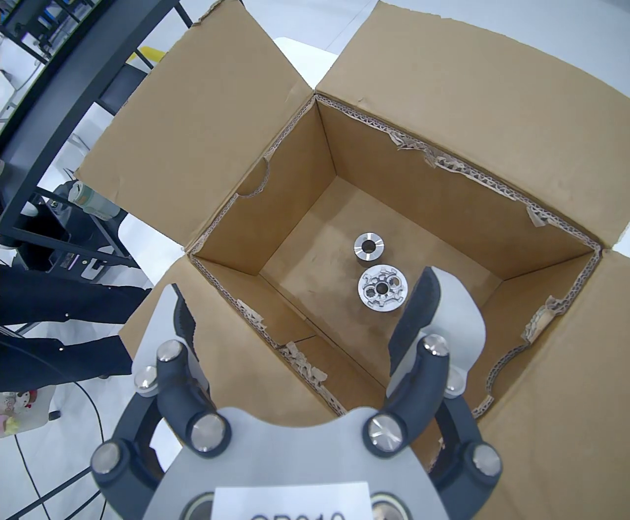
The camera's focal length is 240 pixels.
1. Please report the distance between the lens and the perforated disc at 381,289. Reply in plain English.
The z-distance from the camera to the perforated disc at 381,289 is 29.4 centimetres.
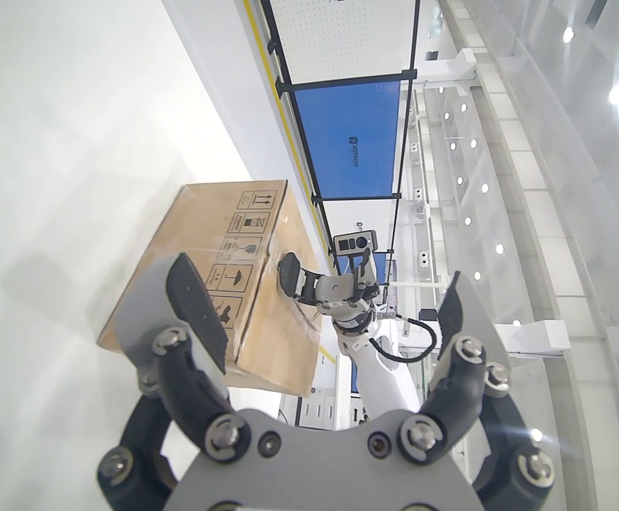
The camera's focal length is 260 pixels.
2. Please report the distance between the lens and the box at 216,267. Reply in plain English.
The z-distance from the camera to the box at 216,267 is 29.3 centimetres.
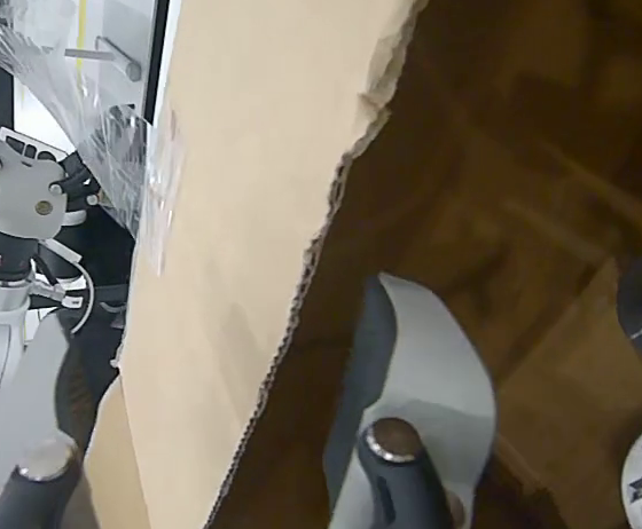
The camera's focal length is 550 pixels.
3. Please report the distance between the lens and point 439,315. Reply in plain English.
The z-distance from the camera to point 439,315 is 10.3 centimetres.
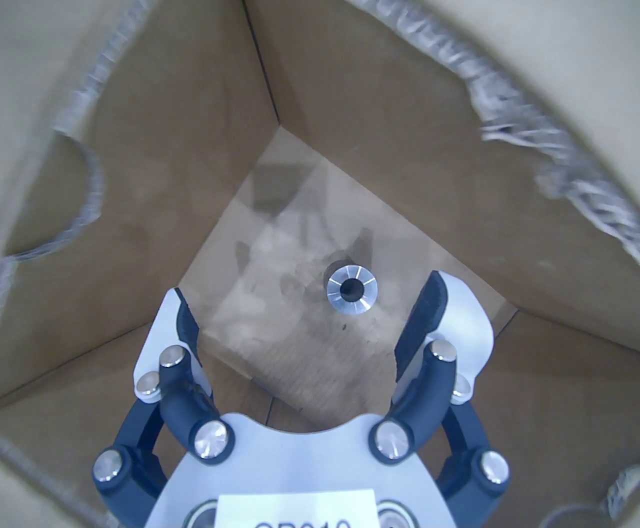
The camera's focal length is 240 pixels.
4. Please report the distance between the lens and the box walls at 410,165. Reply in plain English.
The z-distance from the camera to the box walls at 410,165 is 13.9 centimetres.
